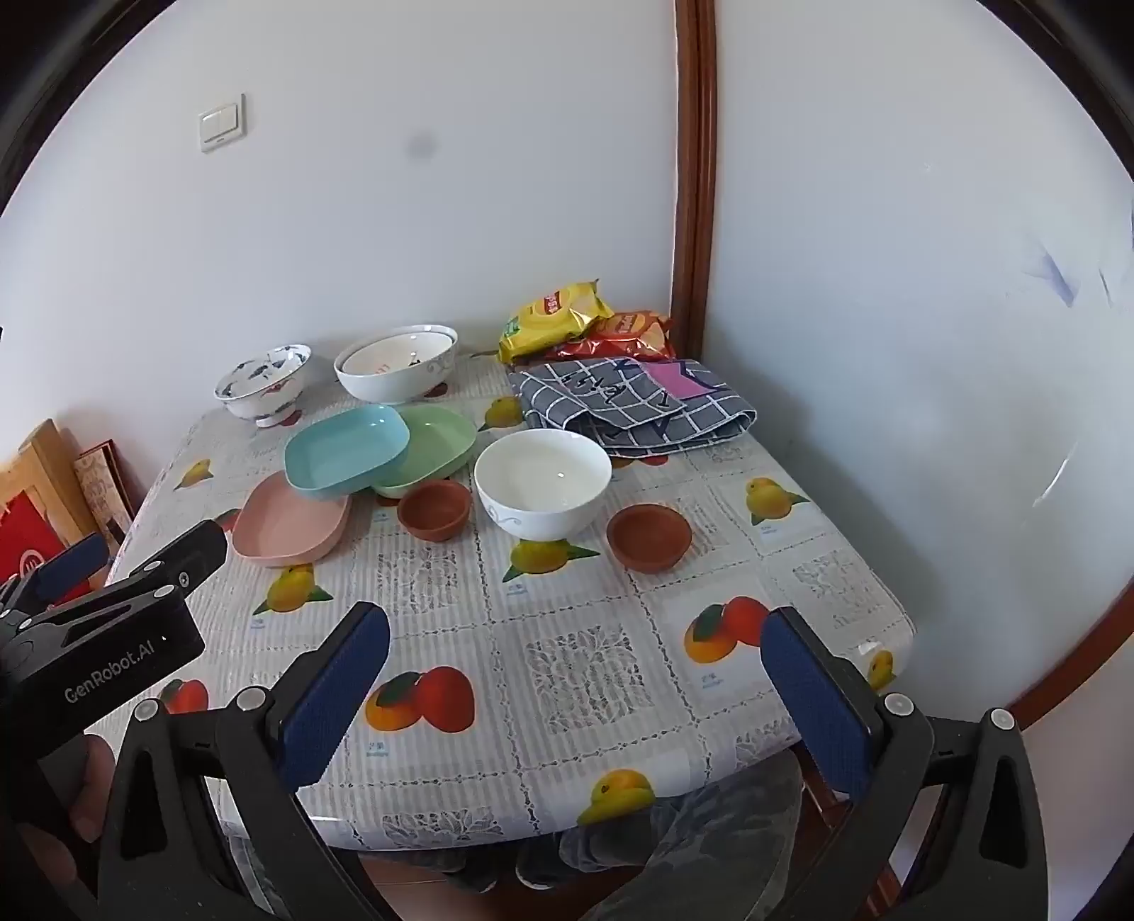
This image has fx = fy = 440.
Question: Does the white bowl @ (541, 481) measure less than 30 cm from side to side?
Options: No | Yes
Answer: Yes

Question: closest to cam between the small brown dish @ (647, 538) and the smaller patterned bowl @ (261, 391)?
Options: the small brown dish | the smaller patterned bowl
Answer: the small brown dish

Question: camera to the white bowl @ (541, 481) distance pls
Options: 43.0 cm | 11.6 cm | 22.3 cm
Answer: 43.0 cm

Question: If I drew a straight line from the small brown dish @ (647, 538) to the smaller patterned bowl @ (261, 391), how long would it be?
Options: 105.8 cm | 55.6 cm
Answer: 55.6 cm

